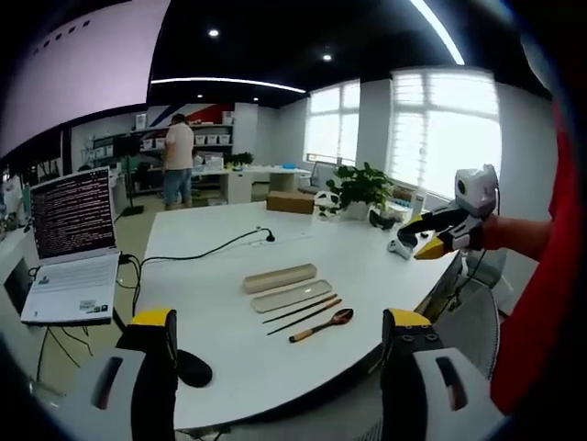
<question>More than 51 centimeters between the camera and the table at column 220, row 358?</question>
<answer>no</answer>
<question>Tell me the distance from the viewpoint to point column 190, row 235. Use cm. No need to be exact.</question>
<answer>83 centimeters, roughly.</answer>
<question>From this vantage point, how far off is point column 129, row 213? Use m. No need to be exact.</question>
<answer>The depth is 2.92 meters.</answer>
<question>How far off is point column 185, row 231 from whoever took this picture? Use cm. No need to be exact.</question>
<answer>The camera is 86 centimeters from point column 185, row 231.</answer>
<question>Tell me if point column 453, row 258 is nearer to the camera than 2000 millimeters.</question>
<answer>yes</answer>
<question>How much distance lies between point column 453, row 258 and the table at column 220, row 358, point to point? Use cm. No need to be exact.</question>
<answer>The distance is about 104 centimeters.</answer>
